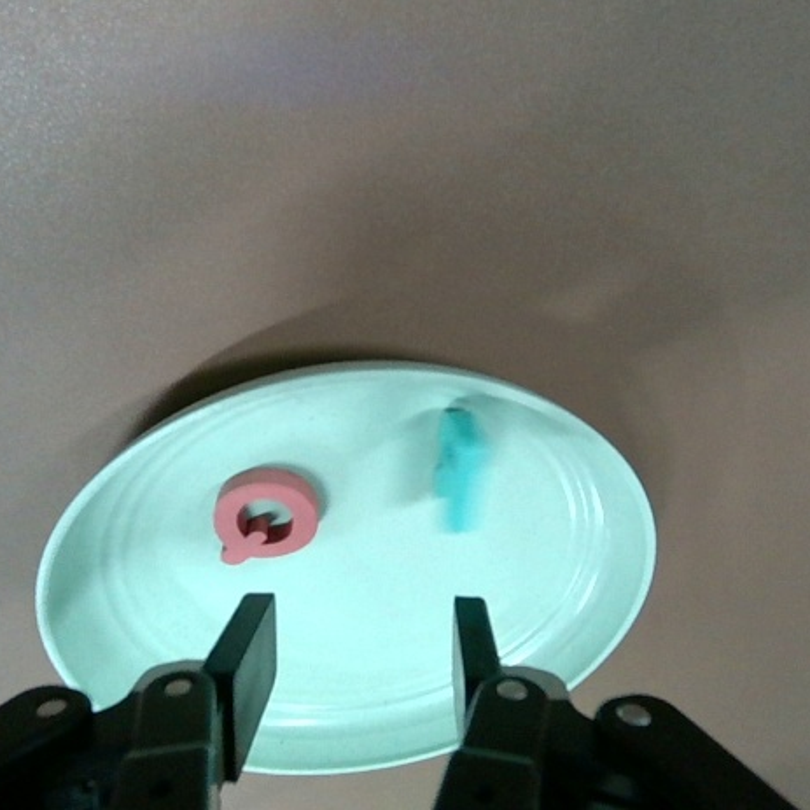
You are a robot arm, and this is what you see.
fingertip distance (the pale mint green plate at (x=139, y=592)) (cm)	10.7
